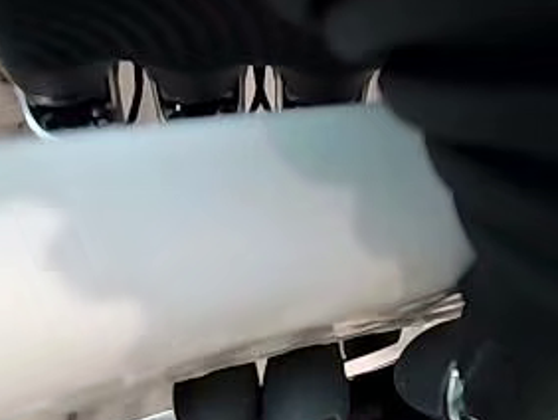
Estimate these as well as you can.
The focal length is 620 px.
The depth of pixel 88,161 is three inches.
In this image, the depth of pixel 371,141 is roughly four inches.
The distance between the lens and pixel 355,161 is three inches.
The vector from pixel 291,38 to pixel 88,161 has a length of one inch.
Between pixel 323,6 and pixel 424,304, the more distant from the lens is pixel 424,304.
The camera is separated from pixel 343,228 by three inches.
Going straight from pixel 323,6 to pixel 355,161 covers one inch.
Pixel 291,38 is at a depth of three inches.
